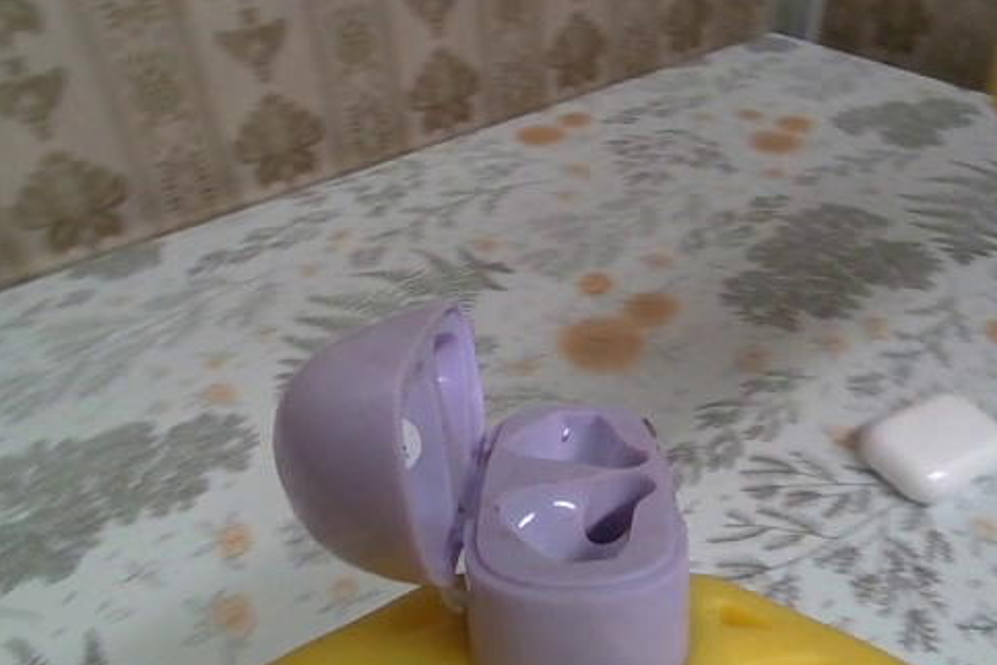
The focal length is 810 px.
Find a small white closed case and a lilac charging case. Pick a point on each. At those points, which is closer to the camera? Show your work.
Small white closed case: at (936, 447), depth ≈ 33.4 cm
Lilac charging case: at (579, 595), depth ≈ 6.3 cm
Compare the depths: 6.3 < 33.4
Answer: lilac charging case
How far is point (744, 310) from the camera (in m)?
0.445
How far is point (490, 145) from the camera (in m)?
0.625
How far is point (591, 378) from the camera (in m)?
0.402
